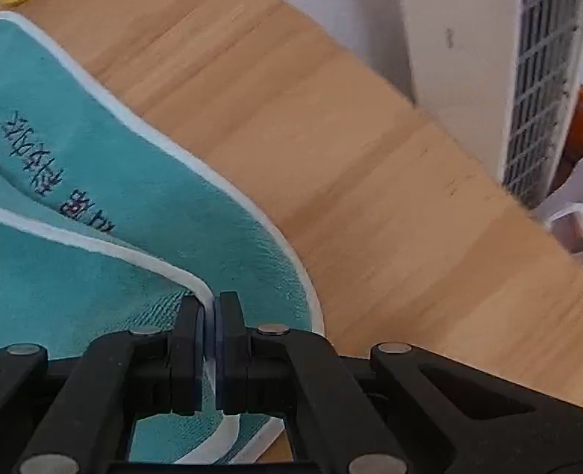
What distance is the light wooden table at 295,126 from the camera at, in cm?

24.3 centimeters from the camera.

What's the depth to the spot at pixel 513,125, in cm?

Close to 58.1 centimeters.

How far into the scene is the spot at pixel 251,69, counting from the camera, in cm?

Its depth is about 26.3 centimeters.

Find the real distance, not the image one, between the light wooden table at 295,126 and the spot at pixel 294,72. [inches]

Around 1.2 inches, point to point.

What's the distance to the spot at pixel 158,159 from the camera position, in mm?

The spot at pixel 158,159 sits about 242 millimeters away.

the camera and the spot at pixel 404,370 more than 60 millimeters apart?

Yes

